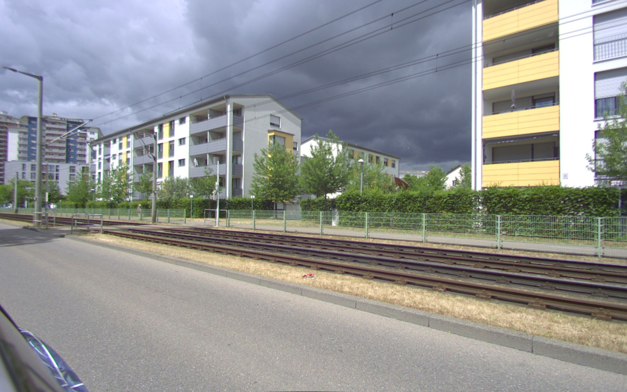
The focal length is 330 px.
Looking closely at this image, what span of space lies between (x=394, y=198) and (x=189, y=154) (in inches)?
1239

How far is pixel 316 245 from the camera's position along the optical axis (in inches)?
467

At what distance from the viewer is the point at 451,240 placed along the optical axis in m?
12.6

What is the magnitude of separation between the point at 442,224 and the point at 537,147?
25.2 ft

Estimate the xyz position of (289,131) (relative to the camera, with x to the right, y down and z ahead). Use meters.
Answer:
(-2.54, -8.37, 44.26)

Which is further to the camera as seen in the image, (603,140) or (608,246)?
(603,140)

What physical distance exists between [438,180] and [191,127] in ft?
102

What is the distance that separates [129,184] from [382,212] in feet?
143

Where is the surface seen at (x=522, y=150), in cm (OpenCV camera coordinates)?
(1265, -254, 1925)

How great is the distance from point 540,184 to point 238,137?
1243 inches

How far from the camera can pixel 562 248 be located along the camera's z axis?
33.2 feet

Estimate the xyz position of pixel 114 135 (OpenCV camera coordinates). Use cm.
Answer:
(-3472, -1031, 5835)

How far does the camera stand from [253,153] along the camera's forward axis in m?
39.3

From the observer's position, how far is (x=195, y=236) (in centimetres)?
1692

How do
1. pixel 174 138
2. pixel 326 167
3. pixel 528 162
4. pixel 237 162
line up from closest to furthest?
pixel 528 162 → pixel 326 167 → pixel 237 162 → pixel 174 138

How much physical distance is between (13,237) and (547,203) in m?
23.9

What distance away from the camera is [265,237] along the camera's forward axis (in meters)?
15.9

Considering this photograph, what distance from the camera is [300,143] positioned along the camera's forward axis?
150 feet

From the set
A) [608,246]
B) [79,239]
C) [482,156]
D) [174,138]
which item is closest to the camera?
[608,246]

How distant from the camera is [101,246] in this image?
11.0 metres

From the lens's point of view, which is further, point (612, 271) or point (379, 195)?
point (379, 195)

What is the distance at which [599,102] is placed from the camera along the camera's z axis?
1551 centimetres

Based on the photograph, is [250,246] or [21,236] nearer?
[250,246]
